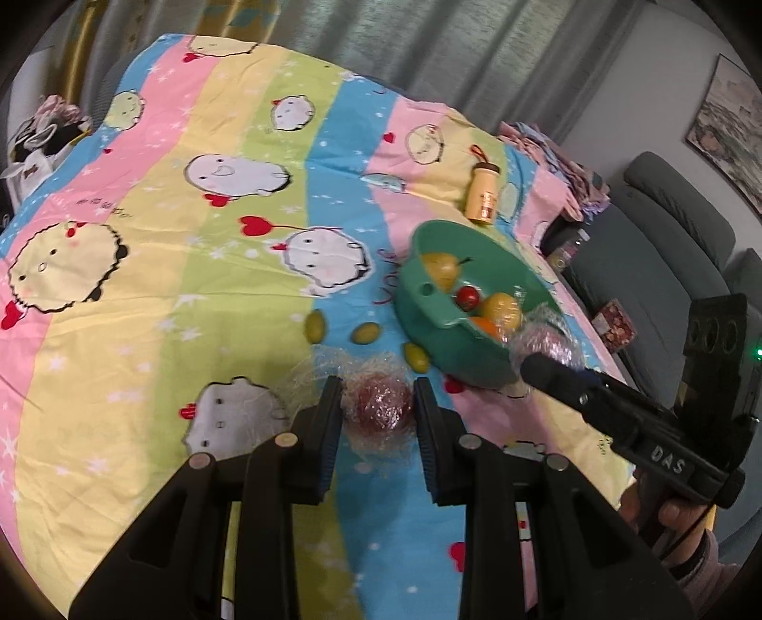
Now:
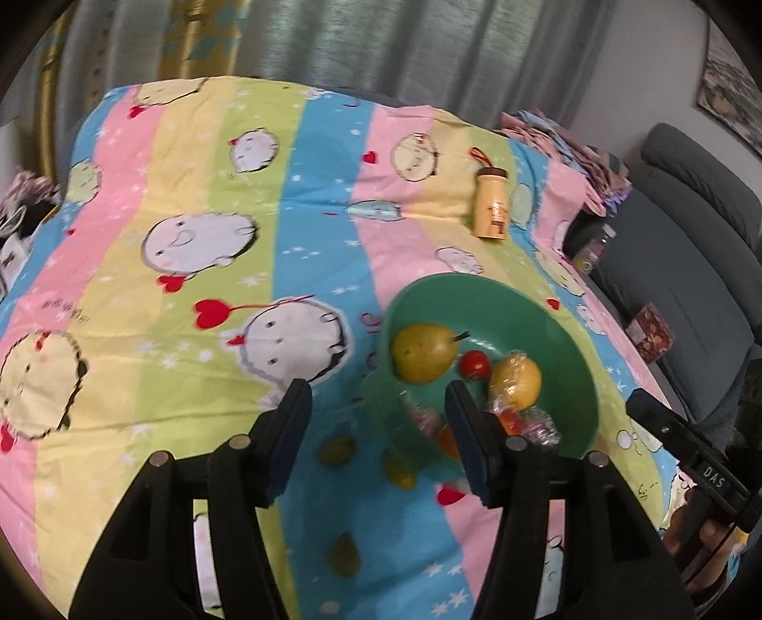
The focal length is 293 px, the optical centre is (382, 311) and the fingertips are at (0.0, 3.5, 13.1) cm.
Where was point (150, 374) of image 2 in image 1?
[198, 260]
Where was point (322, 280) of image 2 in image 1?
[347, 220]
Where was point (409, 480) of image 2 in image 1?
[423, 362]
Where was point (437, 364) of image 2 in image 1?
[445, 278]
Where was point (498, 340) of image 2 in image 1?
[486, 285]
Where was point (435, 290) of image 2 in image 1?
[443, 232]
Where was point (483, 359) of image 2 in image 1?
[475, 293]
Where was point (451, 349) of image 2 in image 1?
[456, 270]
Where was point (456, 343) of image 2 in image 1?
[459, 266]
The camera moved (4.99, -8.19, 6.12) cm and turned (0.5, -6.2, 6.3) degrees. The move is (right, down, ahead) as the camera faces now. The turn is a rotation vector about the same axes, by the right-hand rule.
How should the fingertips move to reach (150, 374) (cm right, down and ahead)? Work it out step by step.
In image 1: (198, 260)
Lens distortion: too large to triangulate
Depth by eye ≈ 19.0 cm
Right of the camera ≈ -20.1 cm
Down from the camera ≈ 5.4 cm
From the fingertips = (right, down, depth) − fingertips = (-20.1, 5.4, 19.0) − (0.0, 3.5, 13.1) = (-20.1, 1.9, 5.9) cm
Between the fingers? no
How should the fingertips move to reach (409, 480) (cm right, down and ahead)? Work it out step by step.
In image 1: (423, 362)
Lens distortion: too large to triangulate
Depth by eye ≈ 19.1 cm
Right of the camera ≈ 2.0 cm
Down from the camera ≈ 12.5 cm
From the fingertips = (right, down, depth) − fingertips = (2.0, 12.5, 19.1) − (0.0, 3.5, 13.1) = (2.0, 9.0, 6.0) cm
Between the fingers? no
